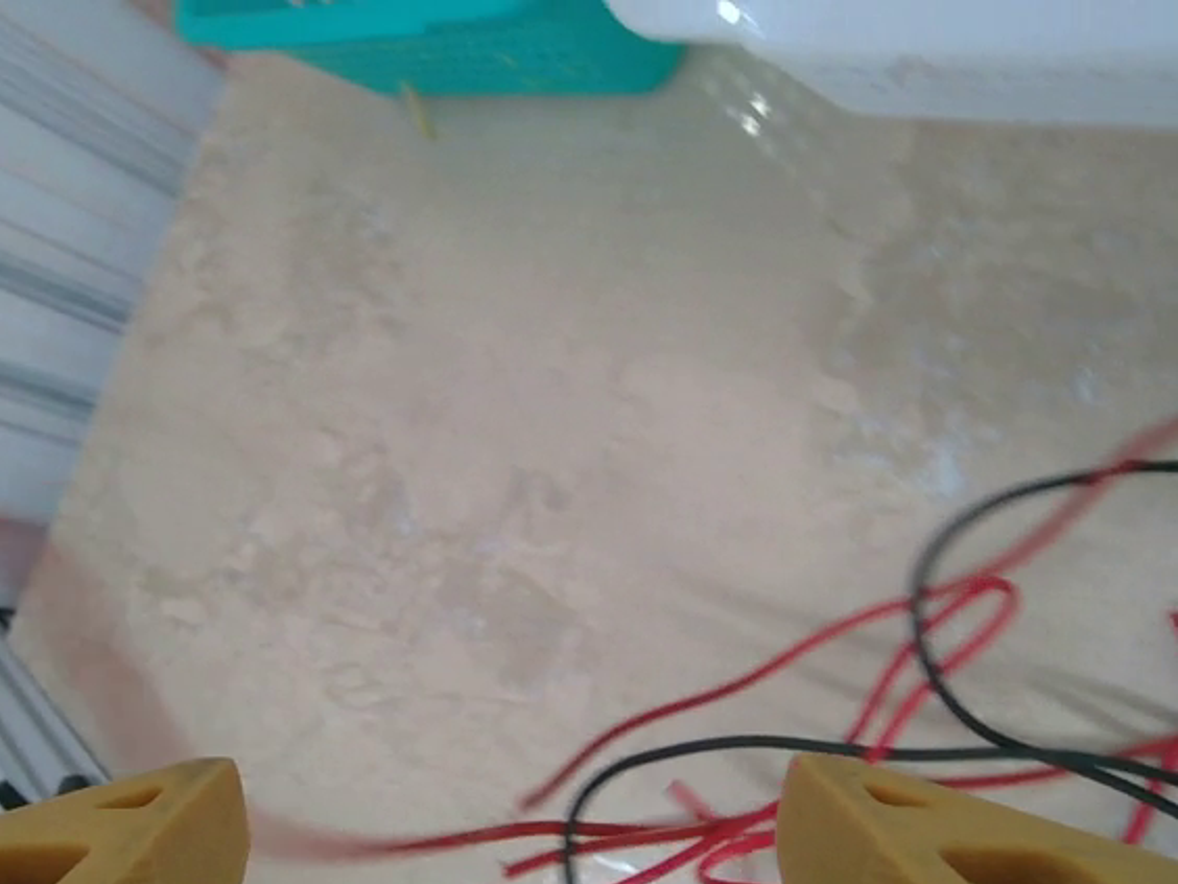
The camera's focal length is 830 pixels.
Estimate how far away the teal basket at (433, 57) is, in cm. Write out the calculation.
Physical size ≈ 20.9 cm
Edge pixels: (211, 48), (681, 48)
Size in pixels = 681 - 211 = 470 px
Distance = focal length * physical size / size in pixels = 830 * 20.9 / 470 = 36.9 cm
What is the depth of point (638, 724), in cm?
29.0
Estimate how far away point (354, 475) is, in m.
0.407
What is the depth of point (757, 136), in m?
0.311
